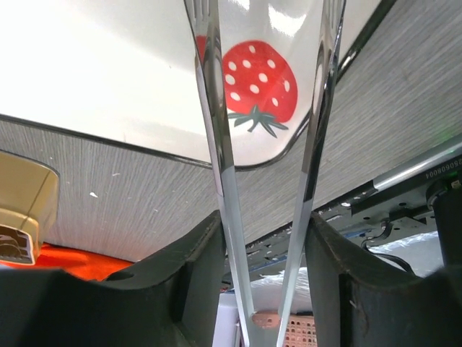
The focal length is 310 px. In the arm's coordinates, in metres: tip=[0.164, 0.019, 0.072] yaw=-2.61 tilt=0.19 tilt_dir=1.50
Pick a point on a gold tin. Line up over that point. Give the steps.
Gold tin: pixel (14, 184)
Spot straight below the gripper: (275, 124)
Error right in the image ≈ -0.208 m
Error up in the image ≈ -0.080 m
Image right, in the arm's axes = (cos(yaw), sin(yaw)) = (cos(-2.61), sin(-2.61)) = (-0.862, -0.507)
Image up, in the arm's axes = (-sin(yaw), cos(yaw)) = (0.507, -0.862)
Move = error right · image right + error up · image up = -0.208 · (-0.862, -0.507) + (-0.080) · (0.507, -0.862) = (0.139, 0.174) m
New position = tip + move = (0.164, 0.019) + (0.139, 0.174) = (0.303, 0.193) m
Length of the move = √(0.139² + 0.174²) = 0.223 m
Lined up already (within 0.02 m)? 0.223 ≥ 0.02, so no
